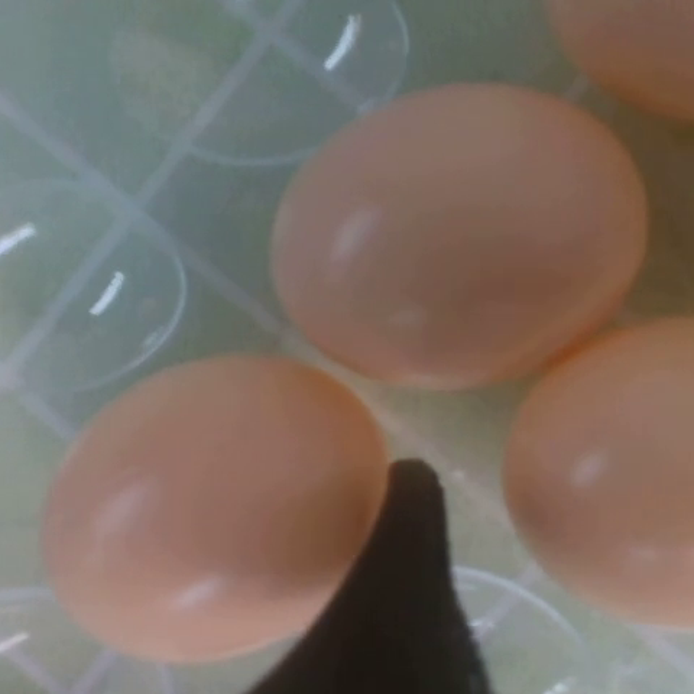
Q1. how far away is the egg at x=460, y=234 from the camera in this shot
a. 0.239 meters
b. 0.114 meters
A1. b. 0.114 meters

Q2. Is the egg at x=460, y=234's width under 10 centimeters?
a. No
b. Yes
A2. b. Yes

